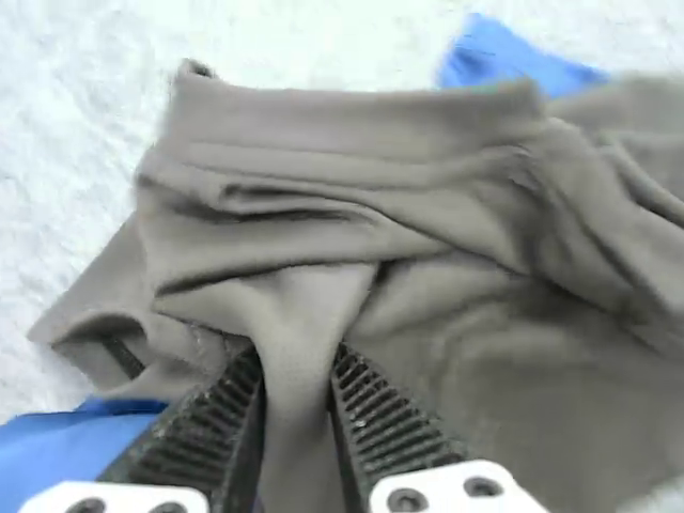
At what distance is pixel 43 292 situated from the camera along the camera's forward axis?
0.199m

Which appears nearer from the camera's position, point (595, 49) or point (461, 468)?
point (461, 468)

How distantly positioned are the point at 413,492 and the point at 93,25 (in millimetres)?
230

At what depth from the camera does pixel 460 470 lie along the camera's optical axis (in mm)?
77

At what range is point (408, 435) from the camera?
0.090 meters

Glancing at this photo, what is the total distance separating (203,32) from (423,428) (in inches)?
7.87

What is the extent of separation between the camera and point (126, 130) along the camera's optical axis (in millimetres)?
212

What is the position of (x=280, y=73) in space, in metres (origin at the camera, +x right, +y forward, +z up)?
(-0.022, 0.220, 0.081)

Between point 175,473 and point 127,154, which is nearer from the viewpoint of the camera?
point 175,473

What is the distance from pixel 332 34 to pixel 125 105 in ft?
0.322

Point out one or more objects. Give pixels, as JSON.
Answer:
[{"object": "olive shirt", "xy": [406, 214]}]

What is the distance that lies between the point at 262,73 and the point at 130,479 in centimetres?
18.3

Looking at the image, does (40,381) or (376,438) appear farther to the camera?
(40,381)

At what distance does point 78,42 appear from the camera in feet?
0.704

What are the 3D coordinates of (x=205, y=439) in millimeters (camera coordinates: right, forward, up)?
(-23, 92, -35)

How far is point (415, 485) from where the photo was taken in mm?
73

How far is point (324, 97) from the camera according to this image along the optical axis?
0.149m

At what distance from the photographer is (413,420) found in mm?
93
